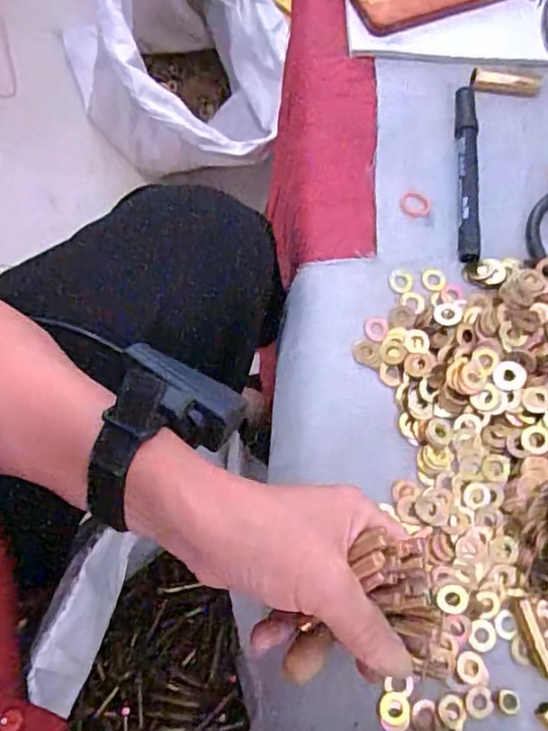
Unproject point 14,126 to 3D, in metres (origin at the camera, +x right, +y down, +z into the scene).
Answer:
(-0.374, -0.339, 0.883)

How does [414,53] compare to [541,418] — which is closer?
[541,418]

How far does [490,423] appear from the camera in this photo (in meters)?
0.368

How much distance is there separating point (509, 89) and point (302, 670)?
0.413m

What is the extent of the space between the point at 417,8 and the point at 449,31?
0.096 feet

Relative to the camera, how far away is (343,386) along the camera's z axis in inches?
15.09

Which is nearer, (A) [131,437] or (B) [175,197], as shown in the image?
(A) [131,437]

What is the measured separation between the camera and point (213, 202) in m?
0.388

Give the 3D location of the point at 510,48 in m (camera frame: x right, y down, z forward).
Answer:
(0.171, -0.230, 0.466)

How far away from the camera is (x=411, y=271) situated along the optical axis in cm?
40.9

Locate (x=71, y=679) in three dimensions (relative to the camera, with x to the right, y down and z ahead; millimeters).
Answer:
(-125, 193, 364)

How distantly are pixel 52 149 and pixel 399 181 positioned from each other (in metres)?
0.615

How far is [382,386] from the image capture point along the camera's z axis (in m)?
0.381

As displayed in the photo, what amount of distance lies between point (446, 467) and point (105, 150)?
27.45 inches

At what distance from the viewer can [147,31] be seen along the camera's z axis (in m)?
0.866

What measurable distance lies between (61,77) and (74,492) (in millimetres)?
753

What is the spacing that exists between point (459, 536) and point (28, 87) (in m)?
0.857

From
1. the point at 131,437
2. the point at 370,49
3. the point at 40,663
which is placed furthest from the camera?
the point at 370,49

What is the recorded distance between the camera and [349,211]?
0.416 meters

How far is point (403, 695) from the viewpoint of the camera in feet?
1.067

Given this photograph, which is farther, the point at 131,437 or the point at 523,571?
the point at 523,571

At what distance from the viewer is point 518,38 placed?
18.47 inches

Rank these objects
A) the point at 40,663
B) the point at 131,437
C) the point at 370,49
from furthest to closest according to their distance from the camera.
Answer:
the point at 370,49 → the point at 40,663 → the point at 131,437
